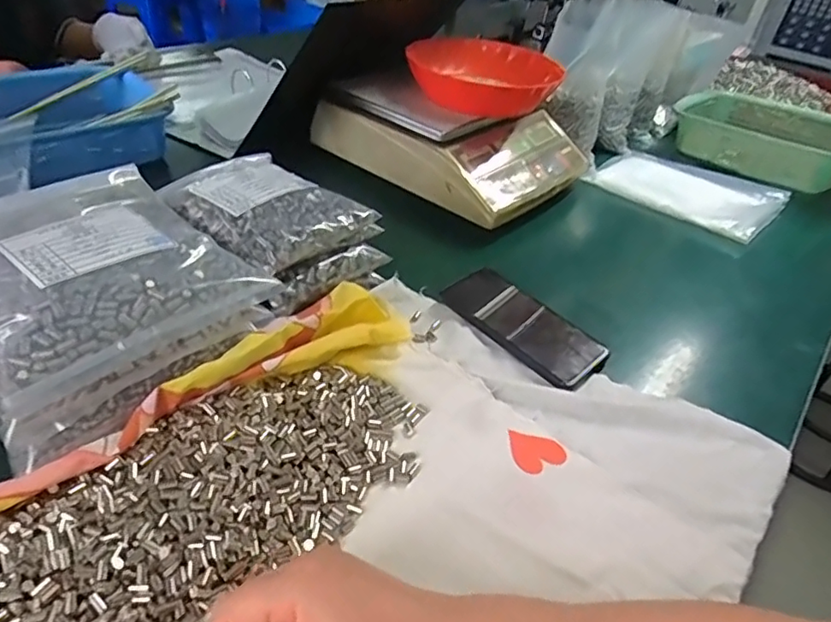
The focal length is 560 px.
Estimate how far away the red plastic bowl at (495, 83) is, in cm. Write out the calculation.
Edges: (404, 54), (564, 78)
Physical size ≈ 22.9 cm
Size in pixels = √((564 − 404)² + (78 − 54)²) = 162 px
Depth = focal length × physical size ÷ size in pixels = 560 × 22.9 ÷ 162 = 79.2 cm
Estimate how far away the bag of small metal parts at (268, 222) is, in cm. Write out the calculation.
Edges: (157, 193), (382, 230)
Physical size ≈ 21.6 cm
Size in pixels = √((382 − 157)² + (230 − 193)²) = 228 px
Depth = focal length × physical size ÷ size in pixels = 560 × 21.6 ÷ 228 = 53.1 cm
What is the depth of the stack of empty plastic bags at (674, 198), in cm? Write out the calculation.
Edges: (590, 167), (775, 218)
Physical size ≈ 29.7 cm
Size in pixels = √((775 − 590)² + (218 − 167)²) = 192 px
Depth = focal length × physical size ÷ size in pixels = 560 × 29.7 ÷ 192 = 86.6 cm
